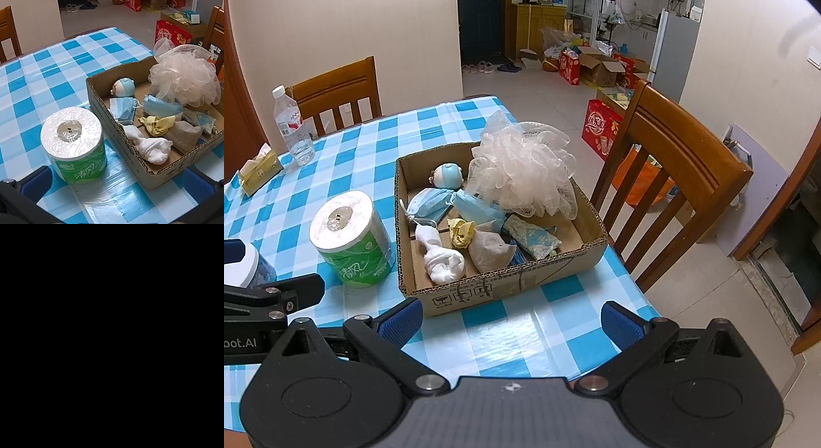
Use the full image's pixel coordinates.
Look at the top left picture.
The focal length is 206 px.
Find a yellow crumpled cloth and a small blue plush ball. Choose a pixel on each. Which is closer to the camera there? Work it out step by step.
Yellow crumpled cloth: at (157, 125), depth ≈ 37.6 cm
Small blue plush ball: at (123, 86), depth ≈ 43.5 cm
Depths: 37.6 < 43.5
Answer: yellow crumpled cloth
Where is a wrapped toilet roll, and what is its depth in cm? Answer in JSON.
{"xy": [73, 144], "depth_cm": 28.8}
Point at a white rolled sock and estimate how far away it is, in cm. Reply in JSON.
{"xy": [154, 148], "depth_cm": 34.6}
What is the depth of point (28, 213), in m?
0.064
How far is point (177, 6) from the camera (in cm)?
299.9
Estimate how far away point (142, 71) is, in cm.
47.9
